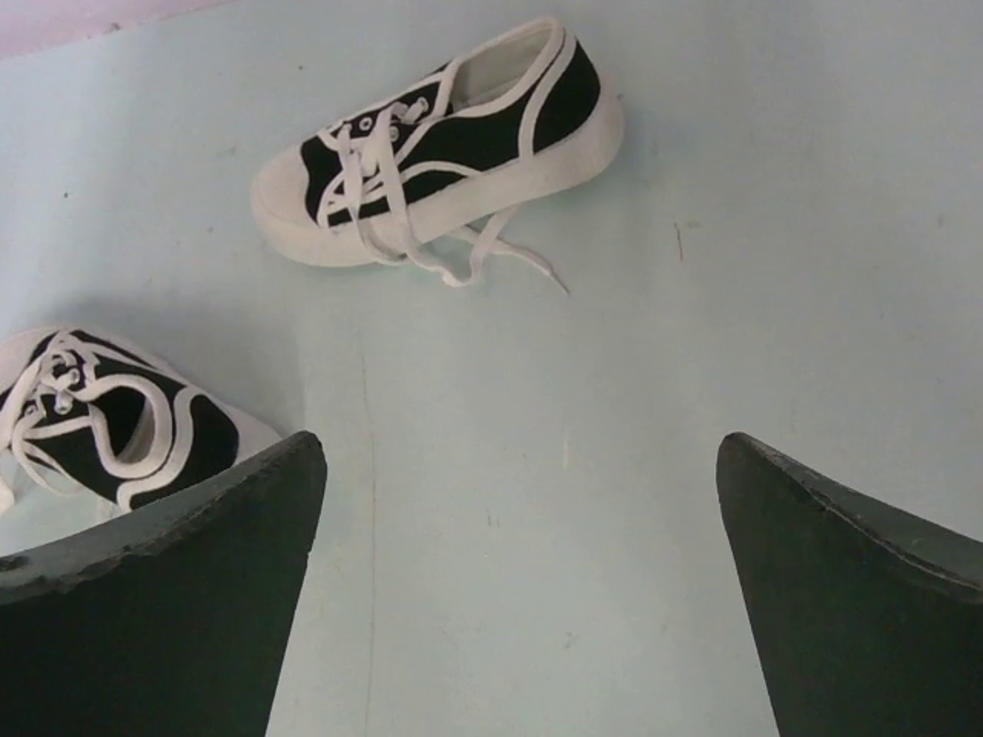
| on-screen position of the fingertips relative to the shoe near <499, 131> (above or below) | below |
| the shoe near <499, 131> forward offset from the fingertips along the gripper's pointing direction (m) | 0.26 |
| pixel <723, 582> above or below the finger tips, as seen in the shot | below |
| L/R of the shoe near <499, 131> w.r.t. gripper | left |
